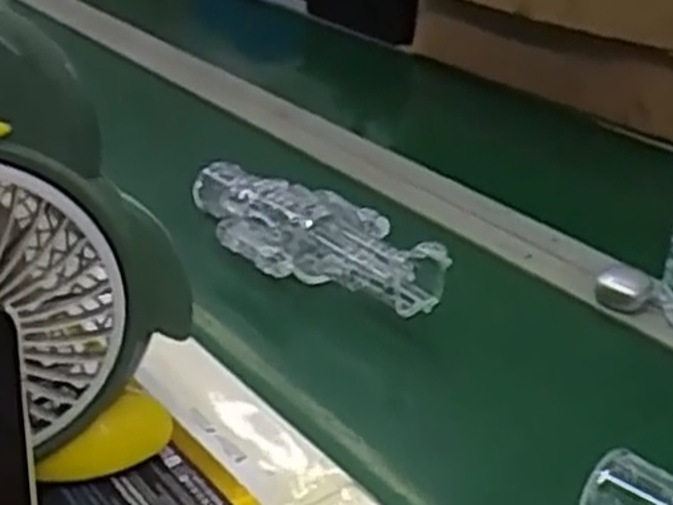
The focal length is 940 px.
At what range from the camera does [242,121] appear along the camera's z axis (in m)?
1.248

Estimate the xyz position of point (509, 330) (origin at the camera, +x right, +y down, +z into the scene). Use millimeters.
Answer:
(152, 68, 825)

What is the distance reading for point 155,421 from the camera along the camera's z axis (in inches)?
24.27

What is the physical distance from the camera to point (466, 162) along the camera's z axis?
160.0 centimetres

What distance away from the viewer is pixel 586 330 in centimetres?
80.2

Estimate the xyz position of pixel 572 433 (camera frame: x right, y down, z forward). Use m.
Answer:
(0.198, 0.151, 0.788)

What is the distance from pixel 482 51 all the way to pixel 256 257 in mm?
670

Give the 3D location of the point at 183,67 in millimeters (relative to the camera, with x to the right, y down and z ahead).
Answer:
(-231, -280, 1410)

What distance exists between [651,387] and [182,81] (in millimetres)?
867

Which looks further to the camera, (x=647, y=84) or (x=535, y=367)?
(x=647, y=84)

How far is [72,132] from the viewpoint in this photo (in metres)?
0.581

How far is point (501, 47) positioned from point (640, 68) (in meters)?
0.231

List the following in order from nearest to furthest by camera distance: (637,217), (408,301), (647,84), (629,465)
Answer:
(629,465) → (408,301) → (647,84) → (637,217)

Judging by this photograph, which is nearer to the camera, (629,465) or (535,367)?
(629,465)

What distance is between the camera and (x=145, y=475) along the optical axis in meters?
0.602

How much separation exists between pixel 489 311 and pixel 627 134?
22.23 inches

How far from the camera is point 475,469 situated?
2.672 ft

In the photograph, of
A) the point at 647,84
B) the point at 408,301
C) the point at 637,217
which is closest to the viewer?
the point at 408,301

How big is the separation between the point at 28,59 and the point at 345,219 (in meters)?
0.368

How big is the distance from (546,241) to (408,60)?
59.9 centimetres

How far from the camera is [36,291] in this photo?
543 millimetres

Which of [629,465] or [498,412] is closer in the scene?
[629,465]

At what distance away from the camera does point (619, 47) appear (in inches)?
45.42
